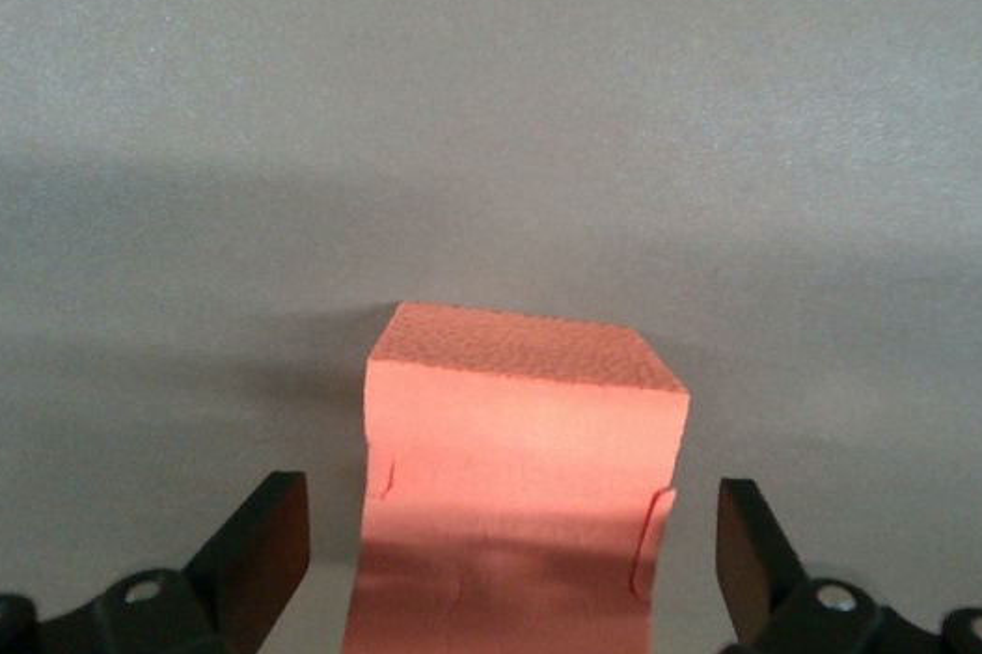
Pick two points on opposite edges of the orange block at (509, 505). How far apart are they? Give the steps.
Physical span ≈ 5.6 cm
Opposite edges: (367, 494), (666, 519)
Span in the image = √((666 - 367)² + (519 - 494)²) = 300 px
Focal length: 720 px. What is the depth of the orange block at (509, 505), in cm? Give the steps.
Depth = focal length · physical span / span in the image = 720 · 5.6 / 300 = 13.4 cm
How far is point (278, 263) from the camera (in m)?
0.176
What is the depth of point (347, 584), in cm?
18.3
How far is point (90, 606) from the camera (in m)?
0.105
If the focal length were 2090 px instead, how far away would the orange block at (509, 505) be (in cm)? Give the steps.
Depth = focal length · physical span / span in the image = 2090 · 5.6 / 300 = 39.0 cm
